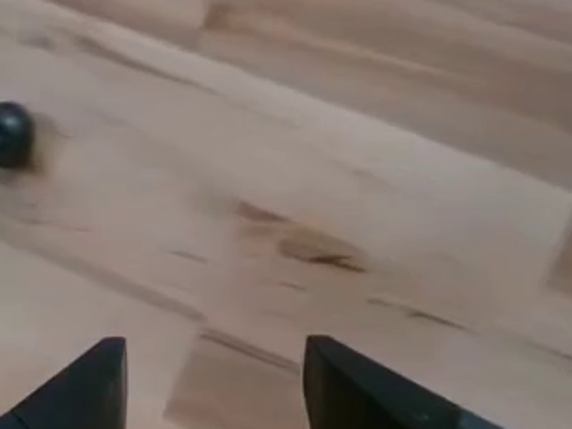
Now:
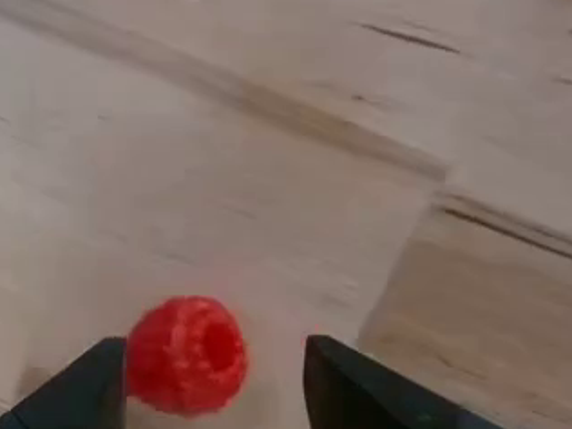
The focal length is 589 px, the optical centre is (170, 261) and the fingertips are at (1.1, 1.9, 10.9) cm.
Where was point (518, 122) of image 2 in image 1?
[233, 294]
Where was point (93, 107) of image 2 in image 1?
[37, 283]
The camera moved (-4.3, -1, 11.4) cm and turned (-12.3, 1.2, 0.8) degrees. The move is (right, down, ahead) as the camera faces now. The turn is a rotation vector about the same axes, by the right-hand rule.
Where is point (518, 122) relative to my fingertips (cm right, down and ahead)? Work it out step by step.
Same point in image 1: (233, 294)
Lens distortion: small
Corrected for the turn = (233, 294) rotated by (12.3, -1.2, -0.8) degrees = (221, 166)
Disparity in x = 221 - 518 = -297 px
Pixels from centre = 221 - 170 = 51 px
Depth = (focal length * move right - pixels from centre * move ahead) / disparity = (589 * (-4.3) - 51 * 11.4) / (-297) = (-2532.7 - 581.4) / (-297) = -3114.1 / (-297) = 10.5 cm
Right of the camera = (x - centre x) * depth / focal length = (518 - 170) * 10.5 / 589 = 6.2 cm
Down from the camera = (y - centre y) * depth / focal length = (122 - 261) * 10.5 / 589 = -2.5 cm
From the fingertips = (right, down, depth) - fingertips = (6.2, -2.5, 10.5) - (1.1, 1.9, 10.9) = (5.1, -4.4, -0.4) cm
Between the fingers? no
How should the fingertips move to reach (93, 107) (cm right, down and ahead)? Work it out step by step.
Same point in image 1: (37, 283)
Lens distortion: small
Corrected for the turn = (37, 283) rotated by (12.3, -1.2, -0.8) degrees = (21, 157)
Disparity in x = 21 - 93 = -72 px
Pixels from centre = 21 - 170 = -149 px
Depth = (focal length * move right - pixels from centre * move ahead) / disparity = (589 * (-4.3) - (-149) * 11.4) / (-72) = (-2532.7 - (-1698.6)) / (-72) = -834.1 / (-72) = 11.6 cm
Right of the camera = (x - centre x) * depth / focal length = (93 - 170) * 11.6 / 589 = -1.5 cm
Down from the camera = (y - centre y) * depth / focal length = (107 - 261) * 11.6 / 589 = -3.0 cm
From the fingertips = (right, down, depth) - fingertips = (-1.5, -3.0, 11.6) - (1.1, 1.9, 10.9) = (-2.6, -4.9, 0.7) cm
Between the fingers? no
